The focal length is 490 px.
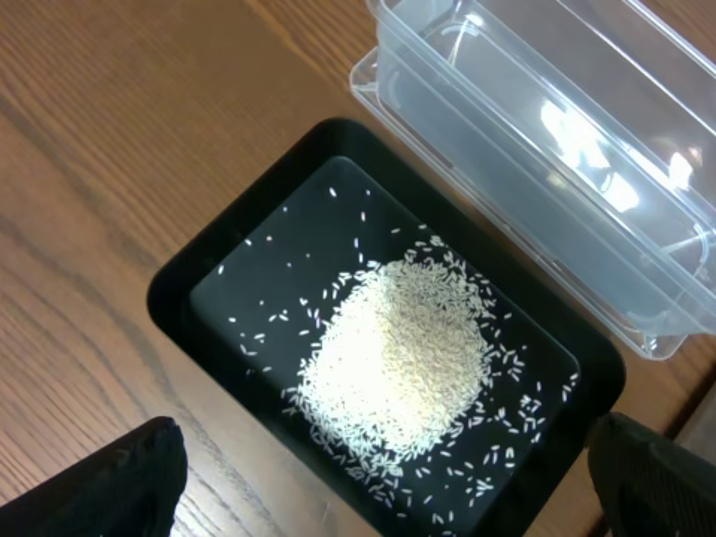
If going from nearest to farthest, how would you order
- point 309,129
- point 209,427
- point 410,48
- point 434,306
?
point 410,48
point 209,427
point 434,306
point 309,129

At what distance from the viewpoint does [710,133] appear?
324 millimetres

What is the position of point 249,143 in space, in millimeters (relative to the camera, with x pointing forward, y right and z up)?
(369, -81, 94)

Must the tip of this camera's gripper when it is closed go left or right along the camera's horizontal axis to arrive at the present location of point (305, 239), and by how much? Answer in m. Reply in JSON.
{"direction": "left", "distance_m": 0.042}

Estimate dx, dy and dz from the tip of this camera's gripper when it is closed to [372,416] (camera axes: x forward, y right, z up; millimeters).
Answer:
(232, 6, -66)

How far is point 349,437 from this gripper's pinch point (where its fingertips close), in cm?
24.1

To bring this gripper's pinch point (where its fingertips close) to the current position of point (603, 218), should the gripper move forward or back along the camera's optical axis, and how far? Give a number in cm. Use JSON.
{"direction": "forward", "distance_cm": 17.5}

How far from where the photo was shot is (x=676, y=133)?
0.344 m

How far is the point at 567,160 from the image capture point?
1.251 feet

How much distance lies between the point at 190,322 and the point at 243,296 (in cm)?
3.9

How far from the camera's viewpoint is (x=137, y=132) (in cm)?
36.5

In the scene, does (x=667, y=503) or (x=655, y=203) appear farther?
(x=655, y=203)

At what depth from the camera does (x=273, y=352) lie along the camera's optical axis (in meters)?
0.332

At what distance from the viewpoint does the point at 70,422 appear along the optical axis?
1.038 ft

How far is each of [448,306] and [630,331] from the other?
0.460 ft

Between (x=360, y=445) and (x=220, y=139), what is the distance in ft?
0.796

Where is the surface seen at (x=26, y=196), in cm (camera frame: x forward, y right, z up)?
(34.8, -23.1, 5.0)

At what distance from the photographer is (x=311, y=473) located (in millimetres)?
318

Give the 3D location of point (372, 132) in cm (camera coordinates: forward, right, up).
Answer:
(37.7, 1.1, 10.6)

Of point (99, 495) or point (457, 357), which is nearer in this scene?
point (99, 495)

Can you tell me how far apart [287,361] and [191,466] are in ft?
0.289

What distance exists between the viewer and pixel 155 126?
36.7 centimetres

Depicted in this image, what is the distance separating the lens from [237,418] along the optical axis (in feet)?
1.060

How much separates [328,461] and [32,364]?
0.665 feet

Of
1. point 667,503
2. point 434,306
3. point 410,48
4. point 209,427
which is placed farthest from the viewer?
point 434,306

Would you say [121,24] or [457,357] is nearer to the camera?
[457,357]

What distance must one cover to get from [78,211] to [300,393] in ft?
0.660
